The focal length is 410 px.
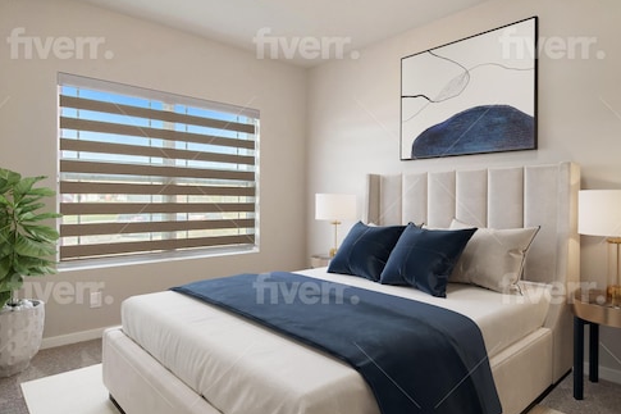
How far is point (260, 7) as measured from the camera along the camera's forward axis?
3.28 metres

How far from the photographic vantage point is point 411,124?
3.54 meters

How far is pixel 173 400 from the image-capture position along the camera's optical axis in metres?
1.66

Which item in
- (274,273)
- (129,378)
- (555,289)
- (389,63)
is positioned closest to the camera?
(129,378)

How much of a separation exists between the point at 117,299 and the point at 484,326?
9.68 feet

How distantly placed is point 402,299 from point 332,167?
245cm

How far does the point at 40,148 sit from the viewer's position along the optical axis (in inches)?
126

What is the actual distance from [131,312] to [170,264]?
157 cm

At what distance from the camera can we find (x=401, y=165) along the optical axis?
3.67 m

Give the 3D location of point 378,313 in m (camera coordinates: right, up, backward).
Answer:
(0.32, -0.49, -1.87)

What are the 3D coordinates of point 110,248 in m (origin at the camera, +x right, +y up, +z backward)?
(-1.67, -0.34, -3.59)

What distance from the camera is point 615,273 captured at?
2.35 m

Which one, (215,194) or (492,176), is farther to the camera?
(215,194)

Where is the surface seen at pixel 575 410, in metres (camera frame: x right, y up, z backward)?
(1.43, -1.10, -2.09)

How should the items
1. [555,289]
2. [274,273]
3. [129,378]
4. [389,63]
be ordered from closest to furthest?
1. [129,378]
2. [555,289]
3. [274,273]
4. [389,63]

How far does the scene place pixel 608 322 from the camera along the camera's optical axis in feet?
6.64

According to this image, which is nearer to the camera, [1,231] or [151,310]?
[151,310]

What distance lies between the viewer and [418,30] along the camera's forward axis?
11.5 ft

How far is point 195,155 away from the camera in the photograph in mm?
3989

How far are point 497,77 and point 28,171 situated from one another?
11.7 feet

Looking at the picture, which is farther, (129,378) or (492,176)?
(492,176)

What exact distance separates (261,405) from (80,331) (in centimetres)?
266

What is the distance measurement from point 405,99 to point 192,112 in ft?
6.64
